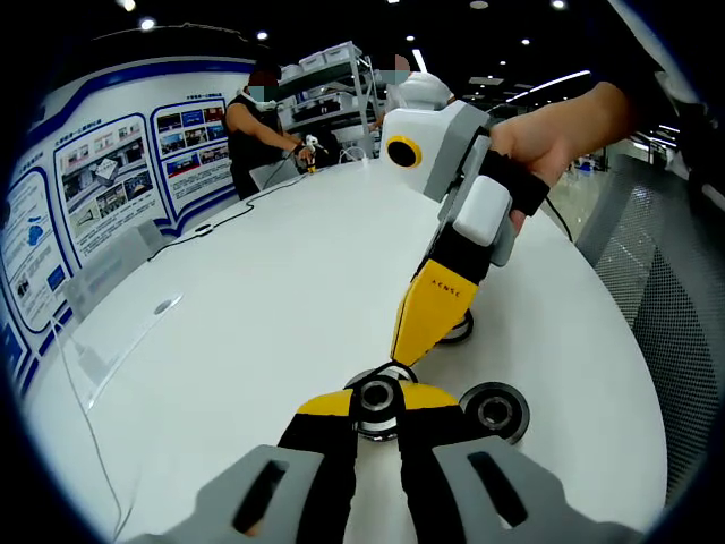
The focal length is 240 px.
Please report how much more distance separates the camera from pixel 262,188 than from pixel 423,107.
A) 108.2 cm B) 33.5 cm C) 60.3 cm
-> A
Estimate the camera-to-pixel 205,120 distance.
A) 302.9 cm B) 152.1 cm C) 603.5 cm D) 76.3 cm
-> B
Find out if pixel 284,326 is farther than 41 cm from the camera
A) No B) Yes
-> A
